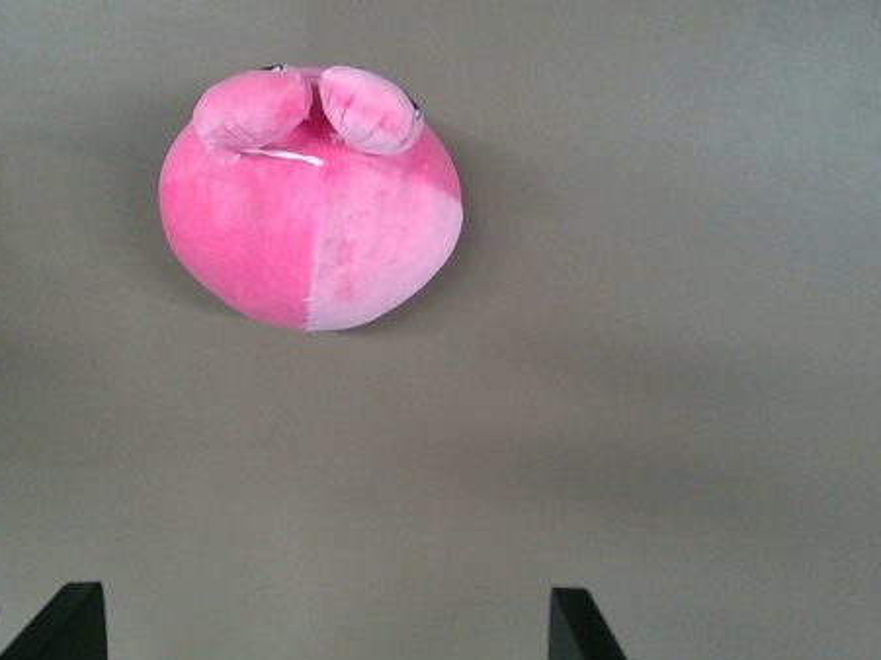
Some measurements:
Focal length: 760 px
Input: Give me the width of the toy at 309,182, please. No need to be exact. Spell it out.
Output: Eighteen centimetres
